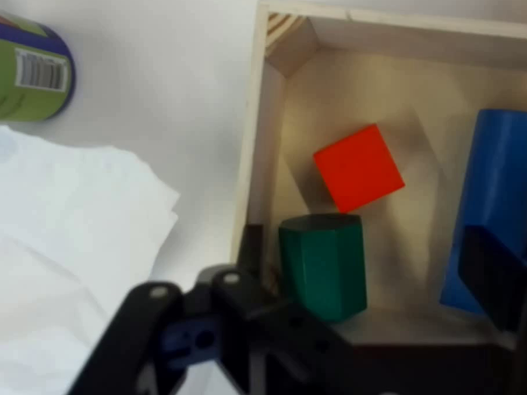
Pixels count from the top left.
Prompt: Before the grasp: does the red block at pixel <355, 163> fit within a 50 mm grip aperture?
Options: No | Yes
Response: Yes

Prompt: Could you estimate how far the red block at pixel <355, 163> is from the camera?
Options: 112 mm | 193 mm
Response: 193 mm

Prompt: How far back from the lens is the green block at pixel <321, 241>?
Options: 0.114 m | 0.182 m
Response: 0.182 m

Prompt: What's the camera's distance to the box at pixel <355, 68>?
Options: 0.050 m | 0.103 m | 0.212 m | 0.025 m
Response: 0.212 m

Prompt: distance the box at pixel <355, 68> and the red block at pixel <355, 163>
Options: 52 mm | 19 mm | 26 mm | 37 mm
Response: 52 mm

